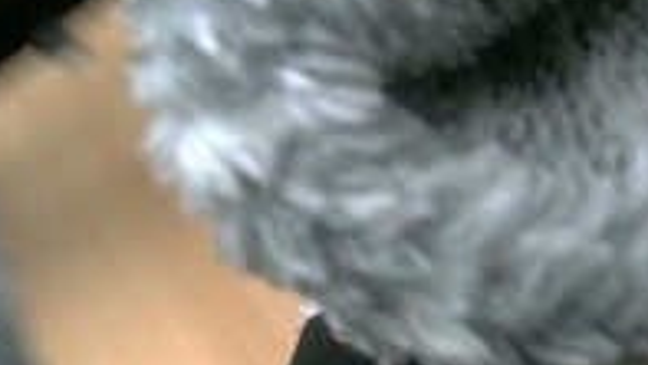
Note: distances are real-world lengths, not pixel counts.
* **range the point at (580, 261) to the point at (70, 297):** 11 in
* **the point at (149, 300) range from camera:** 11 in
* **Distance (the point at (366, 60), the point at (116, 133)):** 13 in
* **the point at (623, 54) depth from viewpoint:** 2 in
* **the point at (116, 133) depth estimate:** 15 in
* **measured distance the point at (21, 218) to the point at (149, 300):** 4 in
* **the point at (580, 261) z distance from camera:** 2 in
